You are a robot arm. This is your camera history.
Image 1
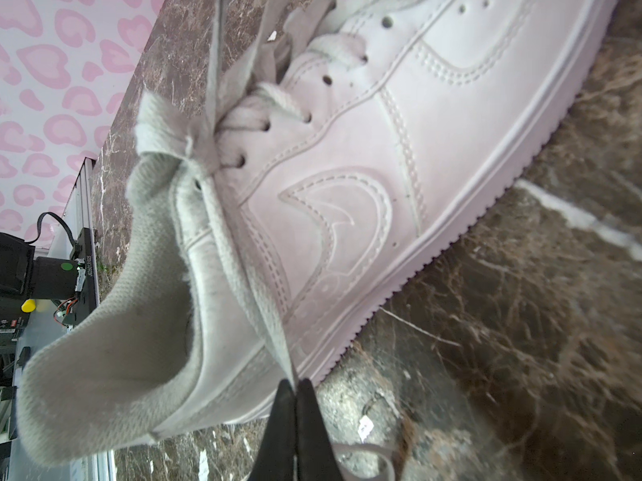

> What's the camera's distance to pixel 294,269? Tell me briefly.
About 0.088 m.
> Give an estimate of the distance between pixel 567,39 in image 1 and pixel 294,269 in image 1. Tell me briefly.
I'd say 0.112 m.
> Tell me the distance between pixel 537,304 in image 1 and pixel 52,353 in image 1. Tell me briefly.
The distance is about 0.185 m.
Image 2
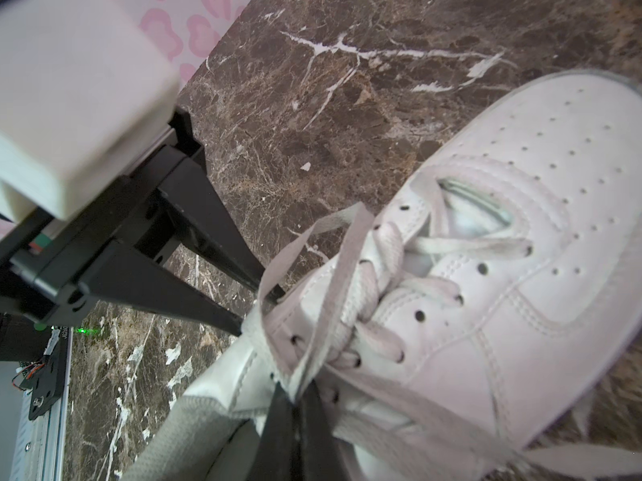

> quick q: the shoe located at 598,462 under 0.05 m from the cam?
no
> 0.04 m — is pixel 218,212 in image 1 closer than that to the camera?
no
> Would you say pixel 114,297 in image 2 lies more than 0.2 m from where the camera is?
no
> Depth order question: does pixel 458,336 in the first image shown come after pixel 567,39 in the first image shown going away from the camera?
yes
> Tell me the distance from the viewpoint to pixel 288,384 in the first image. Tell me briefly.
Roughly 0.088 m from the viewpoint.
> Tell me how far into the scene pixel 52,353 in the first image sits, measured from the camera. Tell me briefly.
I'd estimate 0.092 m.
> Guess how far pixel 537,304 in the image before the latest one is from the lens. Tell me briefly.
Roughly 0.111 m.
